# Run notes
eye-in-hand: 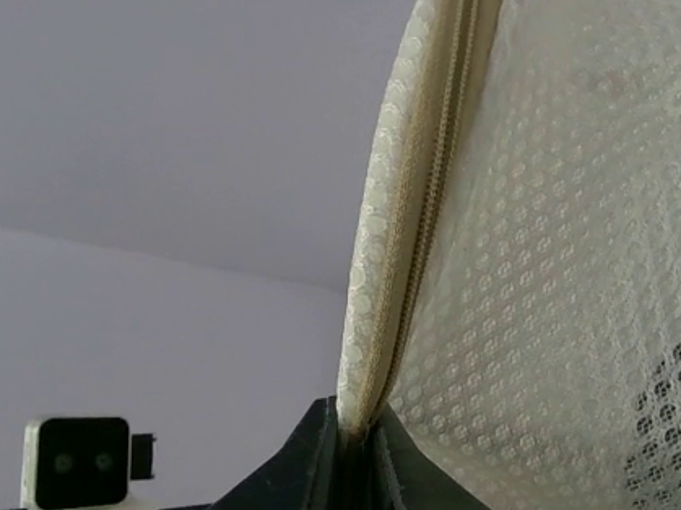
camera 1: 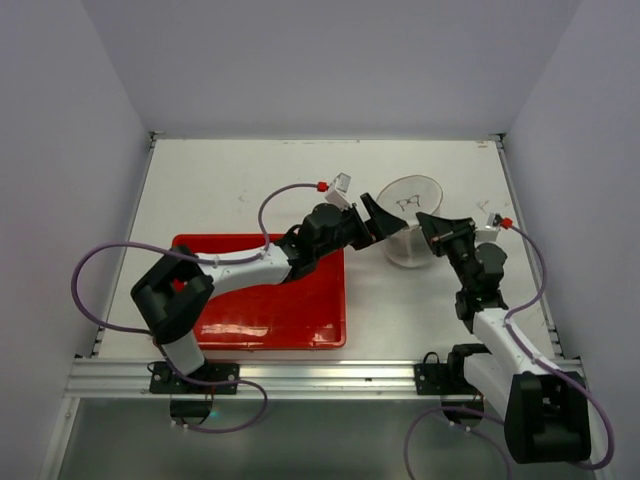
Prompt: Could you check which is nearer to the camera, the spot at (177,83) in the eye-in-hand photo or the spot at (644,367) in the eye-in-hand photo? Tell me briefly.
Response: The spot at (644,367) in the eye-in-hand photo is closer to the camera.

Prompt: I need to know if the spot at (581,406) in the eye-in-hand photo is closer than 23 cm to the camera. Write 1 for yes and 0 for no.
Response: 1

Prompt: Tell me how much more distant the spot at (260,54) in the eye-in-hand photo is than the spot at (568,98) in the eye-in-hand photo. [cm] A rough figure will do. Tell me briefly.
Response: 49 cm farther.

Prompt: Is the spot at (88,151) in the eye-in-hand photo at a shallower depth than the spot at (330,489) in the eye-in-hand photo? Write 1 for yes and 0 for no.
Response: 0

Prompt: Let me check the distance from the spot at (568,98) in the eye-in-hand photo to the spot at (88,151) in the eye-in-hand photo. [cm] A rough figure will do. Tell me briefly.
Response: Around 75 cm.

